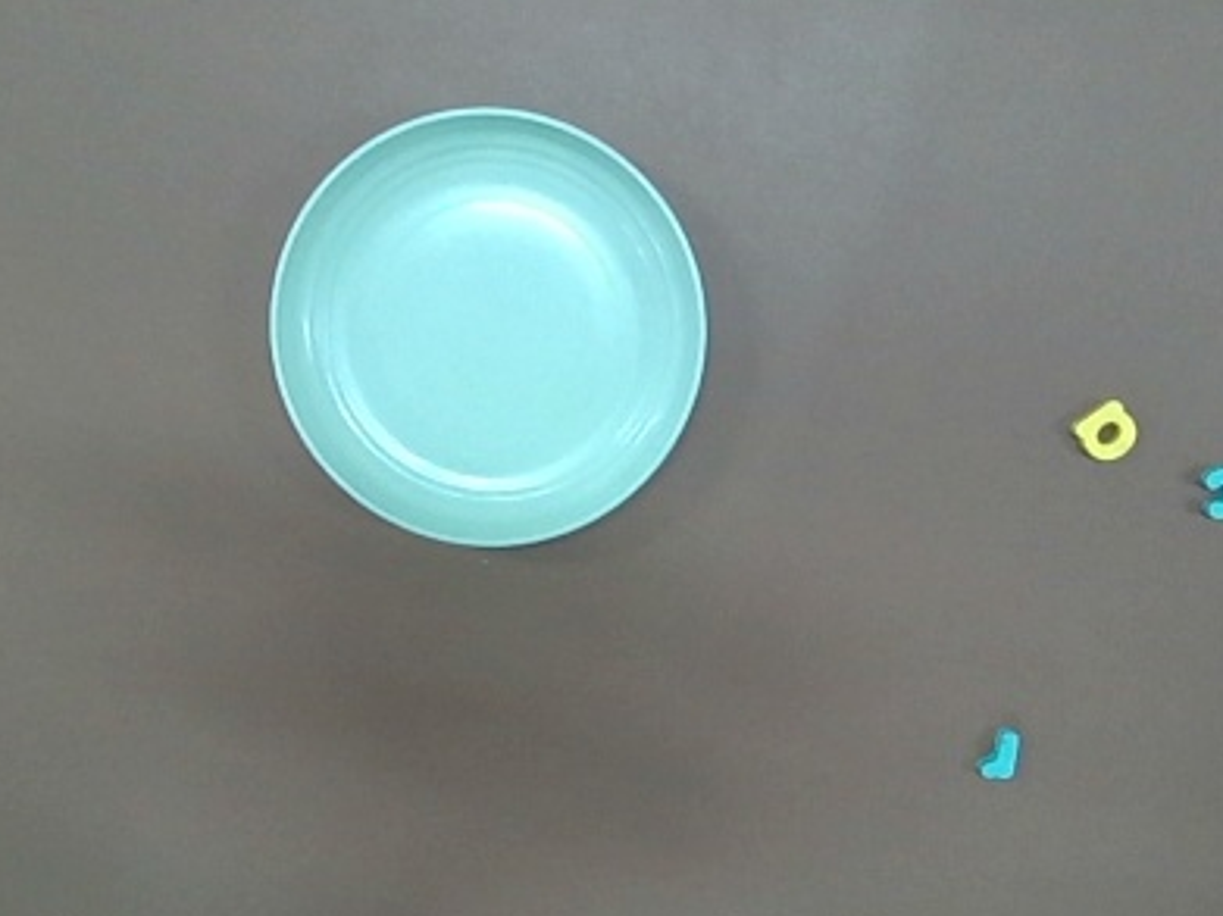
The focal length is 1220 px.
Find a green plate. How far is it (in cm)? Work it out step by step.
Position in the image: (486, 282)
Edge pixels: (489, 110), (489, 545)
Span in pixels = 545 - 110 = 435 px
Actual span: about 19.6 cm
Depth = focal length * actual span / span in pixels = 1220 * 19.6 / 435 = 55.0 cm
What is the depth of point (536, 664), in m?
0.608
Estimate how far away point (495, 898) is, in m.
0.636
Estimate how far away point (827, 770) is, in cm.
61.3
